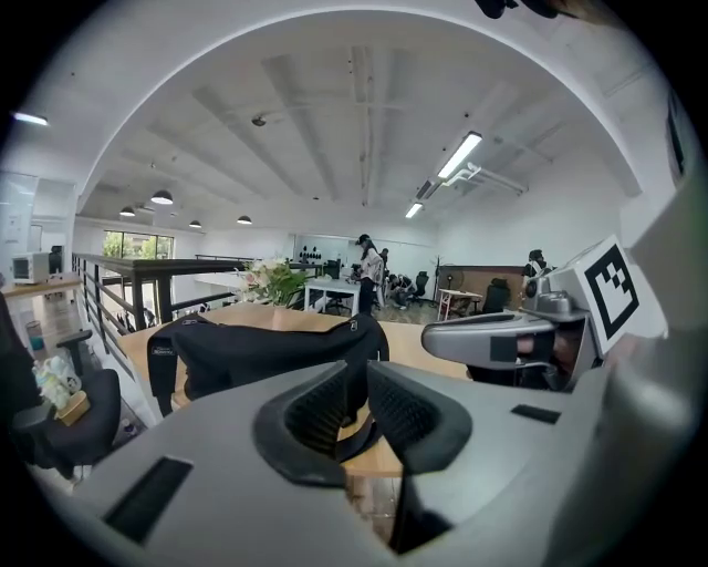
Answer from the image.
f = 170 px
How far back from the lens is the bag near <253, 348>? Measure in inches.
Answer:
9.9 inches
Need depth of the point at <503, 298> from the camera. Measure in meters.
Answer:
2.487 meters
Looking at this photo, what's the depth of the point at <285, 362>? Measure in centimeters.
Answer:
26.2 centimeters
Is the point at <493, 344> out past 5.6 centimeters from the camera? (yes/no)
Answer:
yes
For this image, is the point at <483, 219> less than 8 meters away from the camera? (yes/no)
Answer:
yes
